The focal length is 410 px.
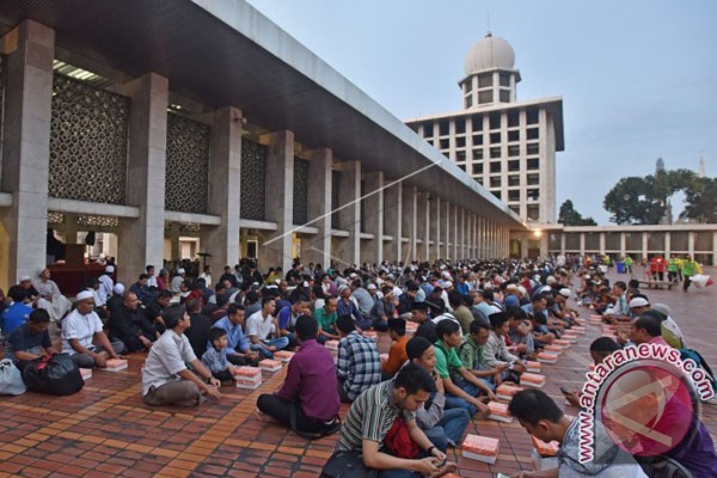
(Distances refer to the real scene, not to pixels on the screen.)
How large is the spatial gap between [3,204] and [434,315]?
8879mm

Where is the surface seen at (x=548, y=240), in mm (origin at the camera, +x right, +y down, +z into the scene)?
(24802, 195, 53500)

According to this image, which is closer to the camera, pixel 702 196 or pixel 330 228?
pixel 330 228

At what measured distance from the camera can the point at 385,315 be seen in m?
9.19

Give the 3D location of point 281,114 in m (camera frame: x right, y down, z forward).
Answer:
(-2.64, -4.25, 14.00)

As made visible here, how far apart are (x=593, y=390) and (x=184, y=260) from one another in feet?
64.0

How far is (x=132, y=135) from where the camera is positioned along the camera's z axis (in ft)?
36.6

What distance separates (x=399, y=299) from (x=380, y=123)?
7.20 m

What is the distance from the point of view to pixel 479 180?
59.7m

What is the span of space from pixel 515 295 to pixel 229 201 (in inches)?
359

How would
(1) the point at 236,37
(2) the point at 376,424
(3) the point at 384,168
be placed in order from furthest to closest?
(3) the point at 384,168 → (1) the point at 236,37 → (2) the point at 376,424

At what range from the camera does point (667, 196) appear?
60219 mm

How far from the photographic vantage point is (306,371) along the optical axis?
3.47m

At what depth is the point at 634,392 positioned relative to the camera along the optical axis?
1.89 meters

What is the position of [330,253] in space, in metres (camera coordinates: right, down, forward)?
(-1.32, 0.68, 19.08)

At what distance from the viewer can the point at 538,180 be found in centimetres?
5516

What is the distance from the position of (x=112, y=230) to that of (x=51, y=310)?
37.2 ft

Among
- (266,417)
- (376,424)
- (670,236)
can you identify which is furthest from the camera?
(670,236)

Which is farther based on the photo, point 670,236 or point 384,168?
point 670,236

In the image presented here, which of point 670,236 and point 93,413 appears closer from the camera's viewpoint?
point 93,413

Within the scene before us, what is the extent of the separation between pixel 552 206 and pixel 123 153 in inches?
2176

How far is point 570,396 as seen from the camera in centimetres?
429

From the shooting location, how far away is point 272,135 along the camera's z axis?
16.1 metres
